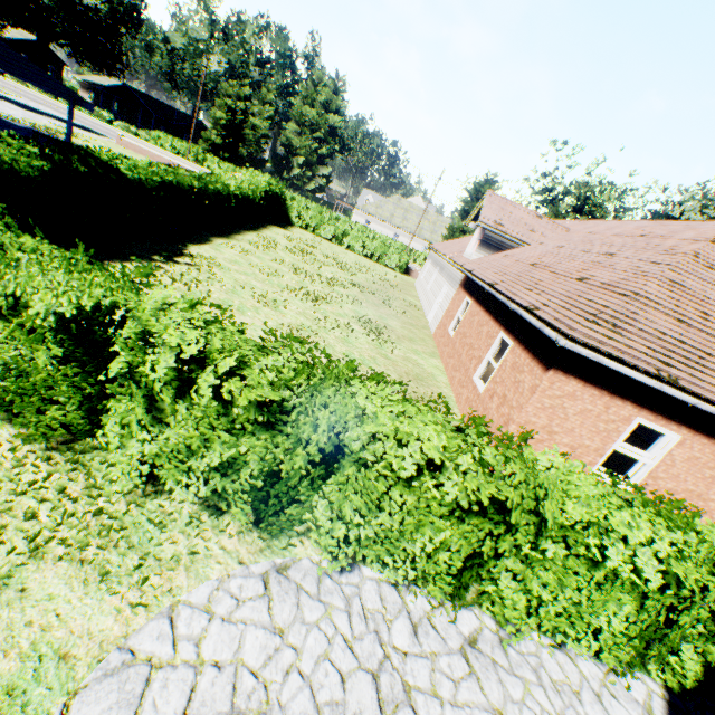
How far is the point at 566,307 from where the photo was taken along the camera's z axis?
7812 millimetres

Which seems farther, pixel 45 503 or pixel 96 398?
pixel 96 398

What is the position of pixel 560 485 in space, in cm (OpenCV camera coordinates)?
(236, 149, 417)

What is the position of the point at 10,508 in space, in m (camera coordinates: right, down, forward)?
(-3.48, 1.52, 3.58)

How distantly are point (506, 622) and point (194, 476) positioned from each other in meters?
4.31

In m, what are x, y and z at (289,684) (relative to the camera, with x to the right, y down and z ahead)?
(-0.62, 3.01, 3.29)

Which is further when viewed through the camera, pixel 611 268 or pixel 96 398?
pixel 611 268

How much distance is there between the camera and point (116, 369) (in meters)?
3.65

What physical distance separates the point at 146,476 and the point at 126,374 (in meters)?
1.49

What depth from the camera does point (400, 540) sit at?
13.6ft

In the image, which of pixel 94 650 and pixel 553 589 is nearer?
pixel 94 650

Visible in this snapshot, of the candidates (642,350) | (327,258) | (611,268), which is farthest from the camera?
(327,258)

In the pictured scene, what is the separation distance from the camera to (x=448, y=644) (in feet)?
13.9

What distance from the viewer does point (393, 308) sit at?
19.2 m

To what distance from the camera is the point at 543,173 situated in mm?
46469

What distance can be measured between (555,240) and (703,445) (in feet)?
35.8

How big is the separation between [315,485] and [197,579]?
1536mm

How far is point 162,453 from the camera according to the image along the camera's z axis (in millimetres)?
3928

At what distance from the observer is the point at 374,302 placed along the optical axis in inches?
741

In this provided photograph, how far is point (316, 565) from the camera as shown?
4430mm

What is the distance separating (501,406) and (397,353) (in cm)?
512

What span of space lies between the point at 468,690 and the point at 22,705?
13.1 ft

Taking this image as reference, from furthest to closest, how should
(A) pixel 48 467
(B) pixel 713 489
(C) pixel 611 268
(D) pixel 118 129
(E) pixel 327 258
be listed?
(D) pixel 118 129 → (E) pixel 327 258 → (C) pixel 611 268 → (B) pixel 713 489 → (A) pixel 48 467
